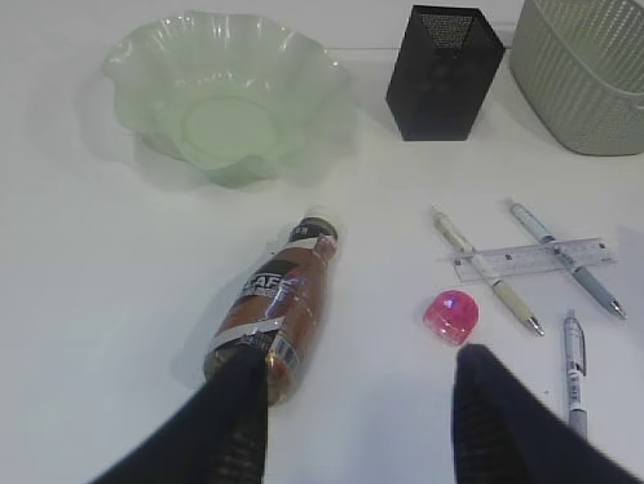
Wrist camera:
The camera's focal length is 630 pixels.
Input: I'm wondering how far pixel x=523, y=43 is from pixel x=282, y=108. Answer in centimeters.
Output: The actual distance between pixel x=282, y=108 and pixel x=523, y=43 is close to 29.6 centimeters.
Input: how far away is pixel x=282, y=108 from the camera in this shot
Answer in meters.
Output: Pixel x=282, y=108 lies at roughly 0.624 meters from the camera.
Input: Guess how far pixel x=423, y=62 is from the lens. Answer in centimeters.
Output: Pixel x=423, y=62 has a depth from the camera of 58.3 centimeters.
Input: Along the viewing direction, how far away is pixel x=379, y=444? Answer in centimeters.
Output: The distance from the camera to pixel x=379, y=444 is 42.5 centimeters.
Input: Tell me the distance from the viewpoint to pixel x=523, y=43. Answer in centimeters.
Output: The distance from the camera to pixel x=523, y=43 is 71.0 centimeters.
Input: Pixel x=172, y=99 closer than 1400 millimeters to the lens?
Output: yes
